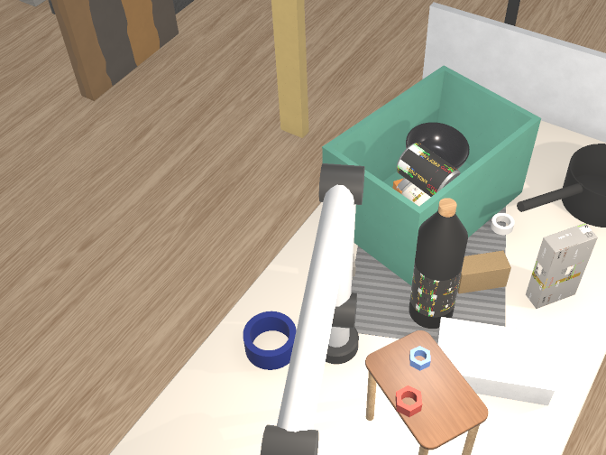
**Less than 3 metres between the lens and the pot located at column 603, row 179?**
Yep

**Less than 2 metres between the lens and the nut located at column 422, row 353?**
Yep

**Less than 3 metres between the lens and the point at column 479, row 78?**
Yep

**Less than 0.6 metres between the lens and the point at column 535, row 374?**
Nope

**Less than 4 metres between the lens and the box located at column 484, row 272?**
Yep

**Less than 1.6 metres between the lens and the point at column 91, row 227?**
Nope

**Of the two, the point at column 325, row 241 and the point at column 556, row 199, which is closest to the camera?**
The point at column 325, row 241

